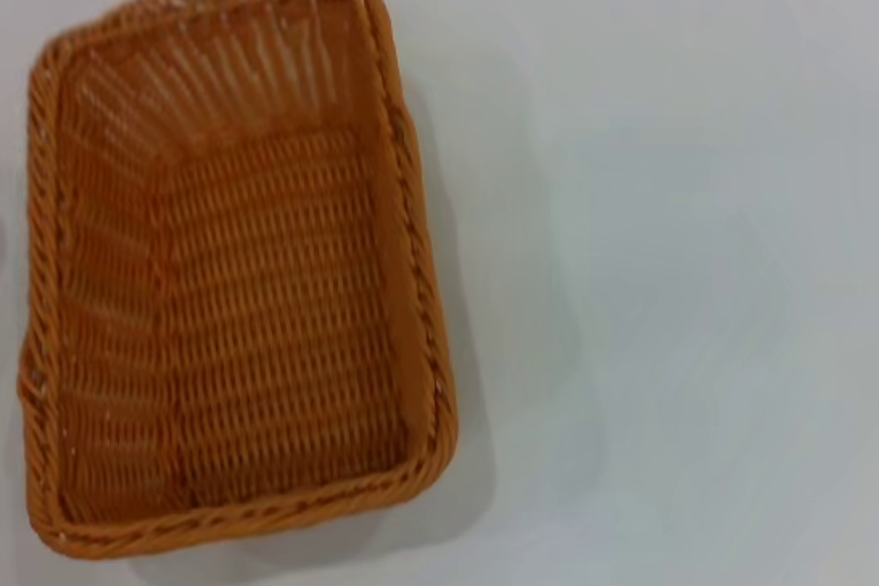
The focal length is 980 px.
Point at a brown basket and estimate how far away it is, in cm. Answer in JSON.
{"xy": [227, 271], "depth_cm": 56.8}
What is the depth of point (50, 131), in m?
0.525
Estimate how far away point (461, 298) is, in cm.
54.7
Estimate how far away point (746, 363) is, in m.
0.515
